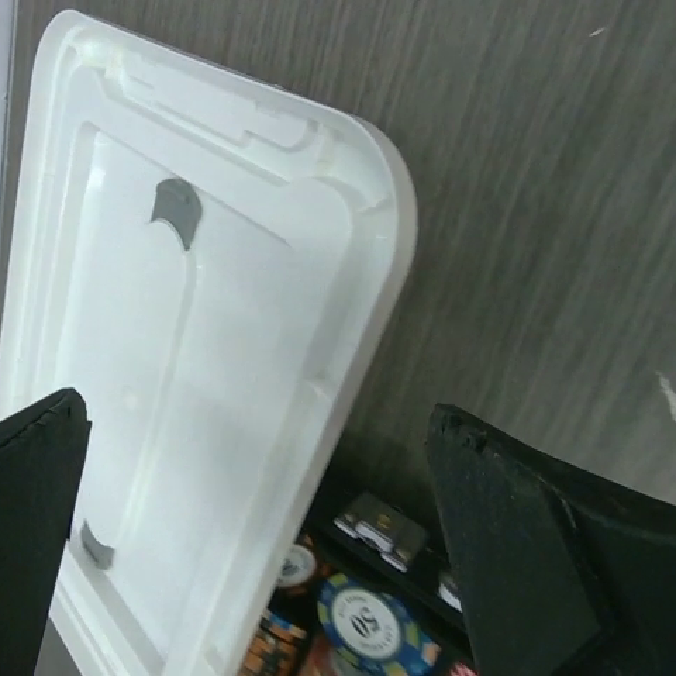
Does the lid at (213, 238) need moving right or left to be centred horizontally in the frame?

Right

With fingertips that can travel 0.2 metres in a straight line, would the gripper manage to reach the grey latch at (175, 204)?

Yes

